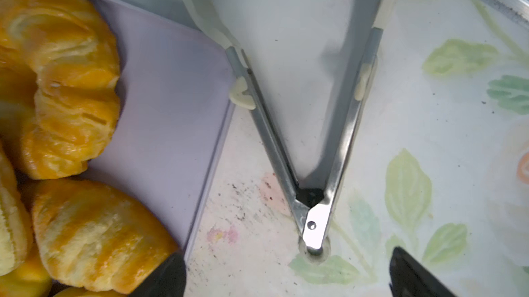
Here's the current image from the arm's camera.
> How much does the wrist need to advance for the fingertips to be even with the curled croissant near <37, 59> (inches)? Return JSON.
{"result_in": 3.5}
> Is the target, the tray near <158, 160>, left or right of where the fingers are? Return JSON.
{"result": "left"}
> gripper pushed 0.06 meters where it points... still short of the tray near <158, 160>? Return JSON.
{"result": true}
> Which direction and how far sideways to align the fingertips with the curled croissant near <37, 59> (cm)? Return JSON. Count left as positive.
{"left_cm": 15.4}
